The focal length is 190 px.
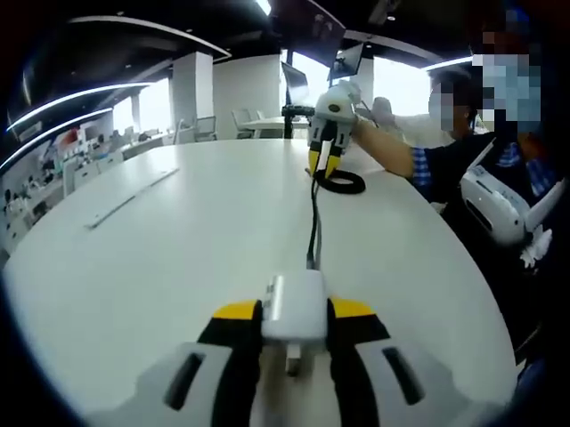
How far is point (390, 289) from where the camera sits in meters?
0.13

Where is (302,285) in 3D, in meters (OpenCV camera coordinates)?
(0.007, 0.041, 0.100)

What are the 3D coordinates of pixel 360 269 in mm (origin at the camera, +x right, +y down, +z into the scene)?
(64, 51, 156)

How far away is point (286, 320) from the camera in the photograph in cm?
7.9

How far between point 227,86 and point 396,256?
520.7 centimetres

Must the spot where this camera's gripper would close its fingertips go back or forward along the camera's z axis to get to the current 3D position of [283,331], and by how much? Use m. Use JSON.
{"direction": "back", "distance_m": 0.050}

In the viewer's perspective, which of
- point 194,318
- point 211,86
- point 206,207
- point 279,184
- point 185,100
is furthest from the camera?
point 211,86

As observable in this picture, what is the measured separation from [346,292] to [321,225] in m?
0.10

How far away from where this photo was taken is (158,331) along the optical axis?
0.09 metres

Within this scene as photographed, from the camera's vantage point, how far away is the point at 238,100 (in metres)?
4.01

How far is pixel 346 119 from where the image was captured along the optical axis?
0.32 m

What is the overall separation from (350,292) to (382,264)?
49 mm

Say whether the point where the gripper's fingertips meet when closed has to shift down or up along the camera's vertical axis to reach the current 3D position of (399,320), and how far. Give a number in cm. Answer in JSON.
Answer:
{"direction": "down", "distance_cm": 3.0}

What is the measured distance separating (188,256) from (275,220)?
11.0 cm

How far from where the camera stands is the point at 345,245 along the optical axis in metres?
0.18

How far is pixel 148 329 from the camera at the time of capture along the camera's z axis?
0.299ft

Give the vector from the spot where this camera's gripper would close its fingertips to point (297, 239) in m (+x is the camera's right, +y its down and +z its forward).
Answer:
(0.010, -0.023, 0.070)

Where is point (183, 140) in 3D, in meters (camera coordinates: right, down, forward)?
(-1.945, -1.326, 2.886)

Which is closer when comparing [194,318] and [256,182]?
[194,318]

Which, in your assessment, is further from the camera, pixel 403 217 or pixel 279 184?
pixel 279 184

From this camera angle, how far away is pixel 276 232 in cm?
20.5

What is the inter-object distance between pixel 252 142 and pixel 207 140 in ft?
10.01

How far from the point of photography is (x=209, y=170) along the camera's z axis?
1.334ft

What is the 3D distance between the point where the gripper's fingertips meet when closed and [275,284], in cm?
2.5

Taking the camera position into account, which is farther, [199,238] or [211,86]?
[211,86]

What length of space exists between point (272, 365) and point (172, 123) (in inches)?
204.69

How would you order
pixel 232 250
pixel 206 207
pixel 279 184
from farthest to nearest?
pixel 279 184 → pixel 206 207 → pixel 232 250
